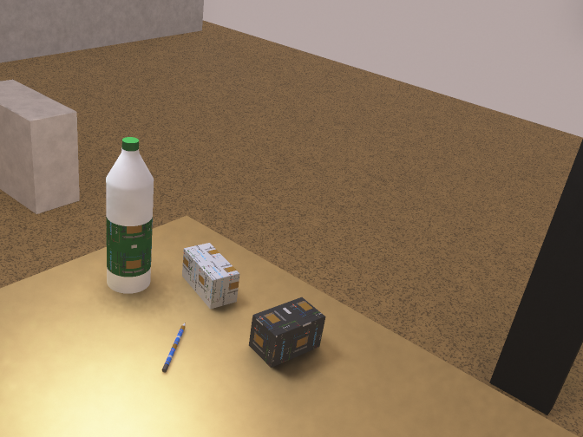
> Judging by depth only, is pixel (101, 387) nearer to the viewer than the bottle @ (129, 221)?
Yes.
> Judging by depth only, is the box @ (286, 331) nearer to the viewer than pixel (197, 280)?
Yes.
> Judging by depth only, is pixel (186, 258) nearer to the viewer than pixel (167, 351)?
No.
